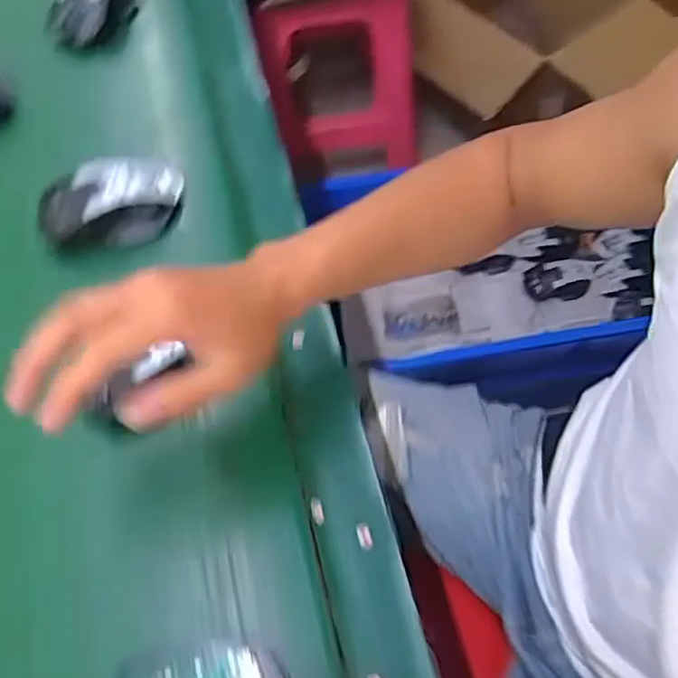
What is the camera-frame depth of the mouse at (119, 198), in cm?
56.0
